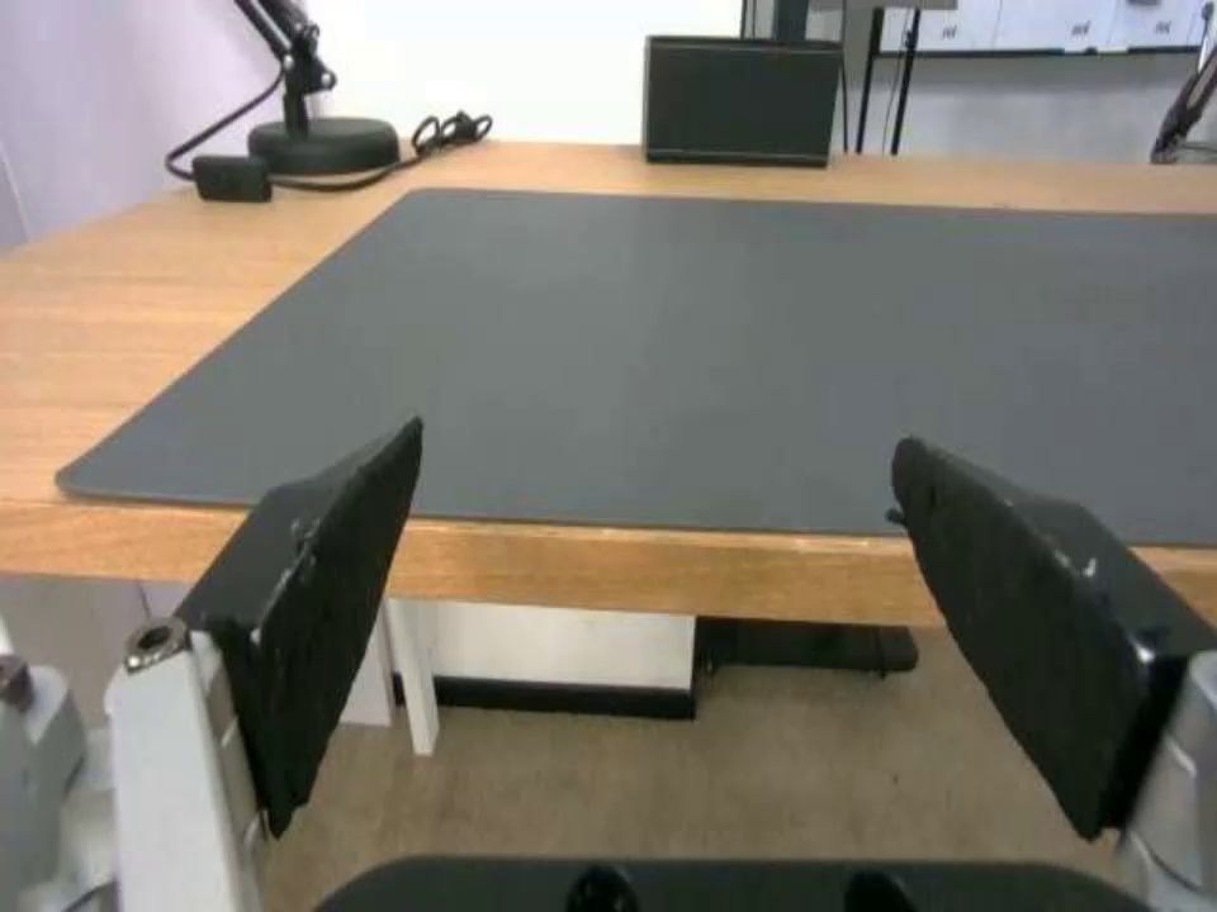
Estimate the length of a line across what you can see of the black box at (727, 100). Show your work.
Real size ≈ 20.3 cm
Edges: (644, 98), (834, 104)
Apparent size = √((834 - 644)² + (104 - 98)²) = 190 px
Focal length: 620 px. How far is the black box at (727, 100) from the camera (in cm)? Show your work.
Distance from the camera = focal length × real size / apparent size = 620 × 20.3 / 190 = 66.2 cm
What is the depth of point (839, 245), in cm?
43.7
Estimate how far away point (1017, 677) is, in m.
0.093
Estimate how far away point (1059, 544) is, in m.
0.087
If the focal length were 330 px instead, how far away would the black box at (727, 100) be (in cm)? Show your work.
Distance from the camera = focal length × real size / apparent size = 330 × 20.3 / 190 = 35.3 cm
